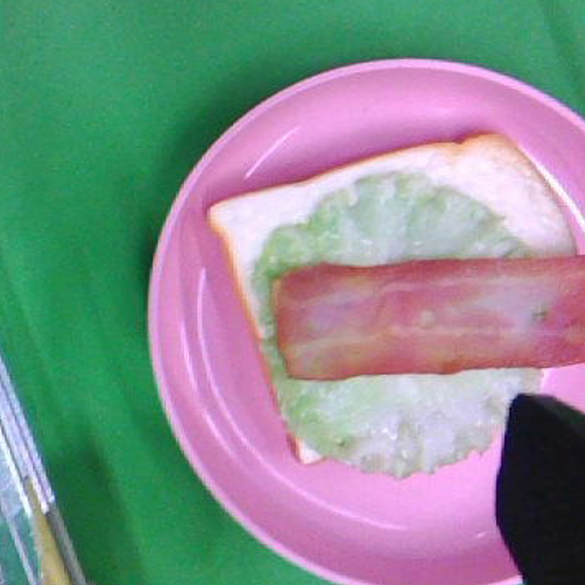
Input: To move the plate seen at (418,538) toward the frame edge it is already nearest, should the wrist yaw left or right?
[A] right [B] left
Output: B
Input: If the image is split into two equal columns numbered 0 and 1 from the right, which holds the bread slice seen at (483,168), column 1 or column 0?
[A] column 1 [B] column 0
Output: B
